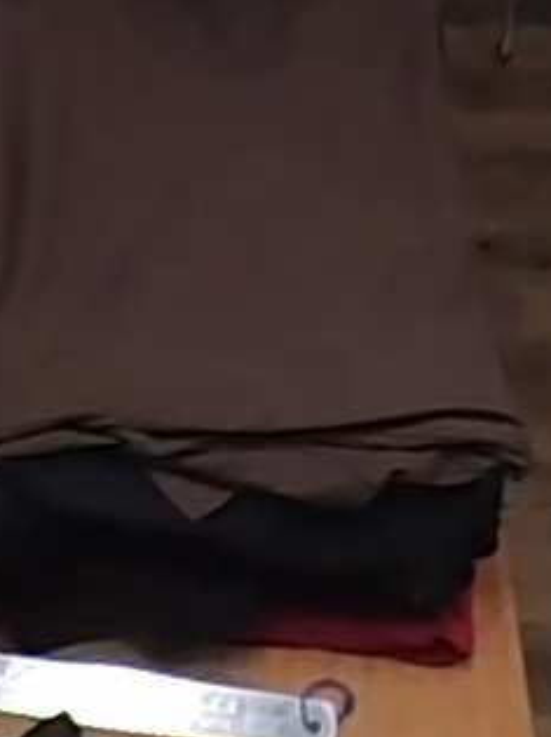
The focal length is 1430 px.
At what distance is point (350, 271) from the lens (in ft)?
2.817

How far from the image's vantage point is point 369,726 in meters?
0.781

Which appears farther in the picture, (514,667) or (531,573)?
(531,573)

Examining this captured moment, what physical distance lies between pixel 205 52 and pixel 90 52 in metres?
0.082

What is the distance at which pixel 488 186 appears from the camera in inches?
81.12

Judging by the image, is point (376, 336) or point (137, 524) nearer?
point (137, 524)

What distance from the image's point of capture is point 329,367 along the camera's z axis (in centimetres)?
76.3

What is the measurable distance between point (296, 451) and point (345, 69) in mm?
383

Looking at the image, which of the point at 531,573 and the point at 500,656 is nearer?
the point at 500,656

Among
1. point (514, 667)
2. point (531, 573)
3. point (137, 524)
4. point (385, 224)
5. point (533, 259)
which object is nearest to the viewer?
point (137, 524)

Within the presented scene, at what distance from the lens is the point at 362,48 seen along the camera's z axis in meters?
1.009

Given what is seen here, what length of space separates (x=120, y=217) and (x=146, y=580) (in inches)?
8.98

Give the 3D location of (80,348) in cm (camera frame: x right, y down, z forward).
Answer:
(-10.4, -1.1, 76.6)

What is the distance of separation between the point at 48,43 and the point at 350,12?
0.231 metres

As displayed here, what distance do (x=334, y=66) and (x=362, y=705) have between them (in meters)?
0.443

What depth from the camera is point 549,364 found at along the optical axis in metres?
1.904

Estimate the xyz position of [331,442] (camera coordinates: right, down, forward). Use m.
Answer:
(0.028, 0.036, 0.725)

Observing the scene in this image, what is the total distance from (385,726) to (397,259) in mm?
266

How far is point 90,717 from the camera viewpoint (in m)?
0.775

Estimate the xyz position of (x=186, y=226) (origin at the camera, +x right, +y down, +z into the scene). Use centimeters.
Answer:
(-5.4, -8.7, 86.9)

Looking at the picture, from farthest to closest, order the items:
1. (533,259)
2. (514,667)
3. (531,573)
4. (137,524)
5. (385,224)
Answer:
(533,259), (531,573), (385,224), (514,667), (137,524)

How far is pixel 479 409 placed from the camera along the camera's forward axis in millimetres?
748

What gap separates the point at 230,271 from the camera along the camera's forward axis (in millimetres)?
851
